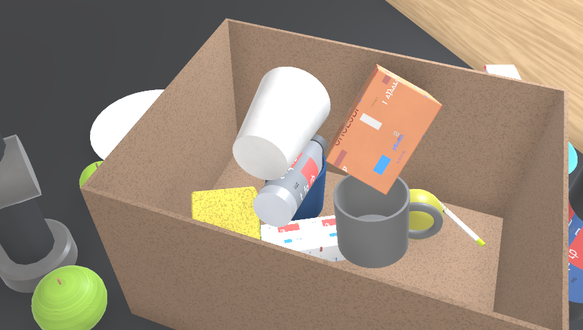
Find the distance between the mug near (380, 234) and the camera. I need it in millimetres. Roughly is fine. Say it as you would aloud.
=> Five hundred sixty-nine millimetres
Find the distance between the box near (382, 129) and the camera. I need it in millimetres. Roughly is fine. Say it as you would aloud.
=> Five hundred three millimetres
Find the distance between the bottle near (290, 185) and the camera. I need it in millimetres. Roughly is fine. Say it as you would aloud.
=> Five hundred seventy-six millimetres
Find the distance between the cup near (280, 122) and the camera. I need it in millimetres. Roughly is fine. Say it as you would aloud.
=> Five hundred fifty-eight millimetres
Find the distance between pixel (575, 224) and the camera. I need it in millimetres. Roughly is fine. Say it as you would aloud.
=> Five hundred thirty-four millimetres
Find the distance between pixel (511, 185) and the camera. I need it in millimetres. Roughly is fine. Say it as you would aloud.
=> Six hundred seventy-five millimetres
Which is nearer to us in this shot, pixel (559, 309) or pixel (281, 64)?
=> Pixel (559, 309)
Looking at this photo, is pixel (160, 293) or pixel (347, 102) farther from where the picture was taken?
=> Pixel (347, 102)
